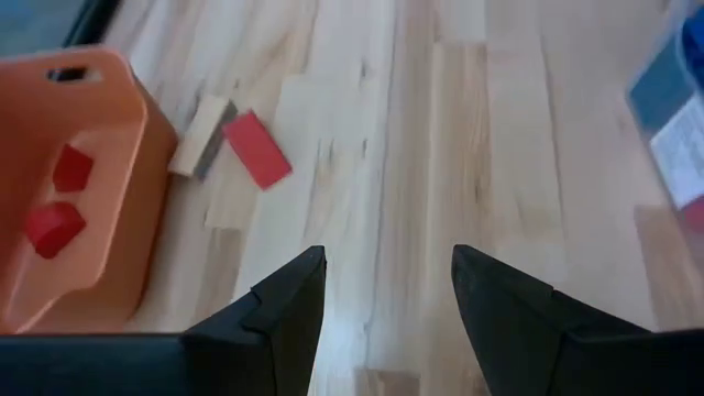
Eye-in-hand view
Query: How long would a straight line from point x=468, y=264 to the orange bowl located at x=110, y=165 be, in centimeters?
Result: About 33.2 centimetres.
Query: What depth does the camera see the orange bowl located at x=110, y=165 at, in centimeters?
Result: About 31.1 centimetres.
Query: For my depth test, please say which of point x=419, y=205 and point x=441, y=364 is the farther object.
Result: Point x=419, y=205.
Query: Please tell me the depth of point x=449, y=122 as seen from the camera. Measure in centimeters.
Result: About 27.5 centimetres.
